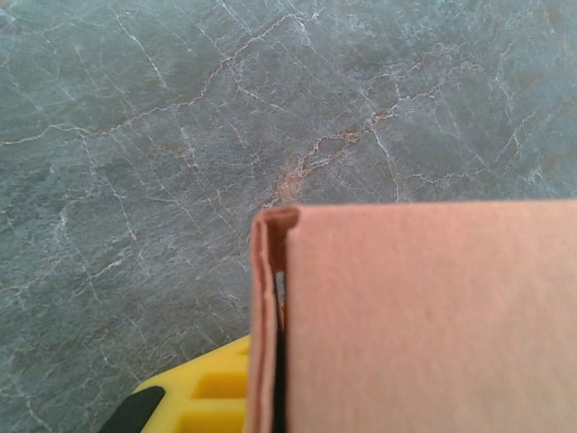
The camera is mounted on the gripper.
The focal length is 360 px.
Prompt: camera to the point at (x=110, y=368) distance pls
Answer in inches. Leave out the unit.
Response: 4.0

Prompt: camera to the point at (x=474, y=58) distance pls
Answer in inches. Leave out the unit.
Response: 9.8

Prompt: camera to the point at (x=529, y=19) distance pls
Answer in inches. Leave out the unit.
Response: 12.3

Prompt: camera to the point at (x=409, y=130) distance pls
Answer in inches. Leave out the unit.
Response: 7.6

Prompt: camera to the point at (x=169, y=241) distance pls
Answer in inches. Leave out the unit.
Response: 4.6

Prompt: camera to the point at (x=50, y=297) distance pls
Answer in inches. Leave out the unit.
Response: 3.9

